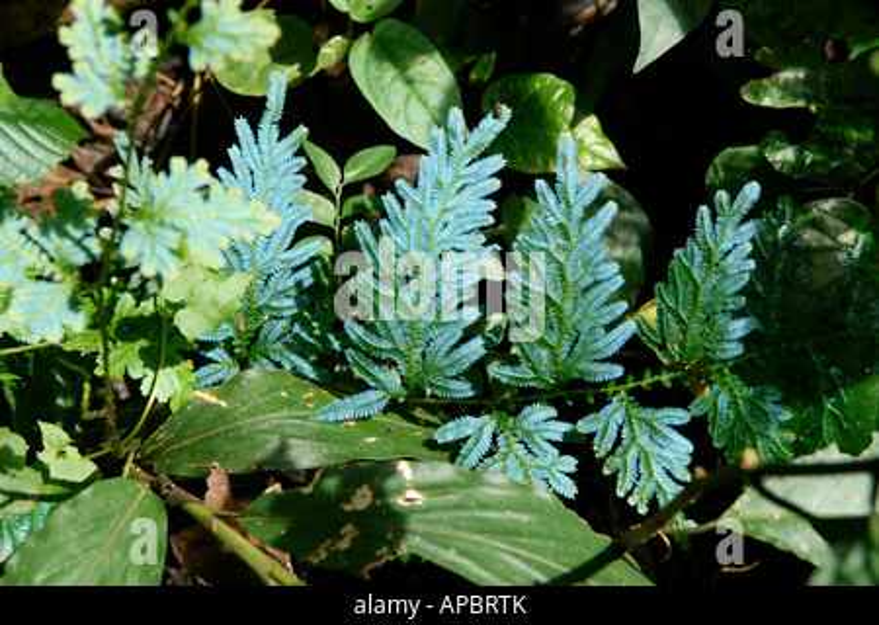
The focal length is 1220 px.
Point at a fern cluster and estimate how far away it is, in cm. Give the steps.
Pixel: (270, 256)
Endpoints: (266, 366), (274, 77)
Apparent size = √((274 − 266)² + (366 − 77)²) = 289 px
Real size ≈ 12.2 cm
Depth = focal length × real size / apparent size = 1220 × 12.2 / 289 = 51.5 cm
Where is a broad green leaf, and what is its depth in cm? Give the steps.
Pixel: (438, 524)
Endpoints: (254, 504), (649, 583)
Apparent size = √((649 − 254)² + (583 − 504)²) = 403 px
Real size ≈ 15.2 cm
Depth = focal length × real size / apparent size = 1220 × 15.2 / 403 = 46.0 cm
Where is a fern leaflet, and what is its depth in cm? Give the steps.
Pixel: (424, 274)
Endpoints: (377, 411), (487, 118)
Apparent size = √((487 − 377)² + (411 − 118)²) = 313 px
Real size ≈ 12.6 cm
Depth = focal length × real size / apparent size = 1220 × 12.6 / 313 = 49.1 cm
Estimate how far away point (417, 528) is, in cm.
45.5
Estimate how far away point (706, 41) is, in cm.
58.0
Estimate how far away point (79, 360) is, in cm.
54.2
